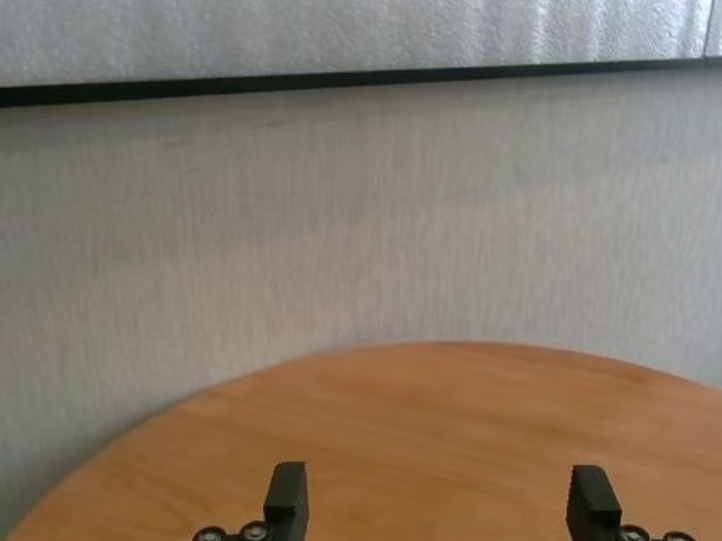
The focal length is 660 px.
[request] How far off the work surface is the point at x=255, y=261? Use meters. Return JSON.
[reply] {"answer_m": 0.101}
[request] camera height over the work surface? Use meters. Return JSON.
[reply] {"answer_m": 0.287}
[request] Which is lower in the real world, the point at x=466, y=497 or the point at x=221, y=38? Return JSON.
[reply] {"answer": "point at x=466, y=497"}
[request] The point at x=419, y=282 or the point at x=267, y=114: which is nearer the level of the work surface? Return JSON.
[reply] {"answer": "point at x=419, y=282"}
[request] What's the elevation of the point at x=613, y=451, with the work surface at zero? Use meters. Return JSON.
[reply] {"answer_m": 0.000}
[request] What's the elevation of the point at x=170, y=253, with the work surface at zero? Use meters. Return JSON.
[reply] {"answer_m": 0.123}
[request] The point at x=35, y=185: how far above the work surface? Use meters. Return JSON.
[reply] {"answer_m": 0.187}
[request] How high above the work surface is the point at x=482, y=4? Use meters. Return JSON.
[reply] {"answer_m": 0.299}
